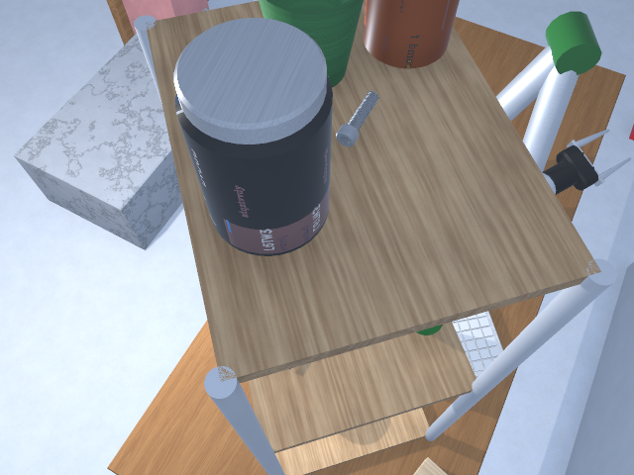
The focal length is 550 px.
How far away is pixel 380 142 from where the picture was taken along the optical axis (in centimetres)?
41.9

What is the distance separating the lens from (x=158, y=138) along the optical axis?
1822 millimetres

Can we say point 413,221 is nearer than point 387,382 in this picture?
Yes

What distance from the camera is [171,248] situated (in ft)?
6.337

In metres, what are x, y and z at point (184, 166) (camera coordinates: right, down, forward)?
(-0.098, -0.053, 0.409)

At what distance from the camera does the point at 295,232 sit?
1.139ft

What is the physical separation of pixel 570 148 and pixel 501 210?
78.3 cm

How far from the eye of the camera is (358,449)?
90.2 centimetres

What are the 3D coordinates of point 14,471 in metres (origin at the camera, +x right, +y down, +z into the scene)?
(-0.870, 0.674, 1.582)

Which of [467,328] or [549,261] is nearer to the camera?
[549,261]

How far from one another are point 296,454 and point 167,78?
2.186 ft

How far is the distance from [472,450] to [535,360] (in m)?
0.928

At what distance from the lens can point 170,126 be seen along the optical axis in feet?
1.403

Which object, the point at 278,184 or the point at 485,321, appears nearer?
the point at 278,184

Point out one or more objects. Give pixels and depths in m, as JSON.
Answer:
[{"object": "bolt", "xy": [357, 121], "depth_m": 0.414}, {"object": "jar", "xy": [259, 132], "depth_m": 0.261}]

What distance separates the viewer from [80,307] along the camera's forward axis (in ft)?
5.991

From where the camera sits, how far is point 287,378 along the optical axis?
646 millimetres

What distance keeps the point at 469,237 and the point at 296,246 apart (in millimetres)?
119
